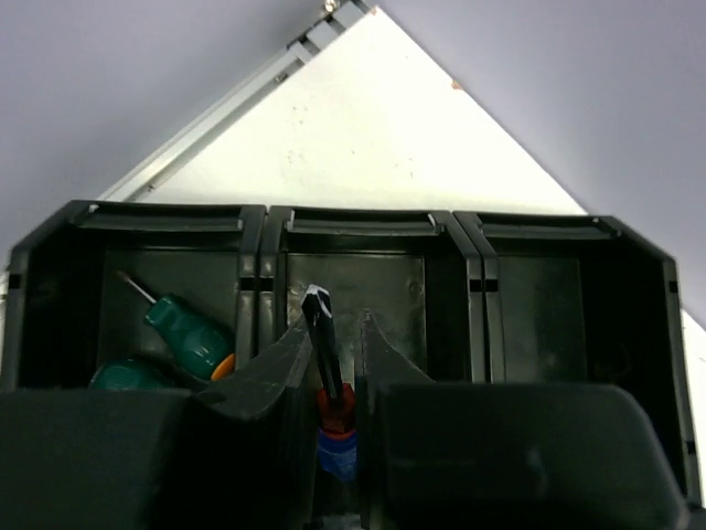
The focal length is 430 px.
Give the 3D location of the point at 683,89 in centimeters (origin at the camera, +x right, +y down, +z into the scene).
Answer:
(16.9, -9.3, 22.0)

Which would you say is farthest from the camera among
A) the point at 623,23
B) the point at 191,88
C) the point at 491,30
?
the point at 191,88

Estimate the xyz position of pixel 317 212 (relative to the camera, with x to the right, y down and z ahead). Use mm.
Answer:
(-24, -36, 268)

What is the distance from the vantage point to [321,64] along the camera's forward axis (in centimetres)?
32.7

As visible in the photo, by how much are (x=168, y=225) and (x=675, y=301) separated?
0.967 feet

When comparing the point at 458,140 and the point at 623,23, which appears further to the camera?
the point at 458,140

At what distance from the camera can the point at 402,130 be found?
1.066ft

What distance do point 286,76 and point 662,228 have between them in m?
0.296

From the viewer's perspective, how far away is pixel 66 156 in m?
0.269

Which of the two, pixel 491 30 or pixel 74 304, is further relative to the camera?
pixel 491 30

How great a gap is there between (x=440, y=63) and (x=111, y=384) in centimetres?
32.0

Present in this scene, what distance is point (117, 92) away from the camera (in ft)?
0.856

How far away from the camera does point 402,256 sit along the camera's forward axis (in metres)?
0.304

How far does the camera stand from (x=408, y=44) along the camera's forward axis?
0.337 metres

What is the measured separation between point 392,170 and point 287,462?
0.273 m

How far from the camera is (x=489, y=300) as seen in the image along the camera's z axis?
0.752 ft

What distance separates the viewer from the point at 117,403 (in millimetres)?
34

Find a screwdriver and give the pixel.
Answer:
[321,325]
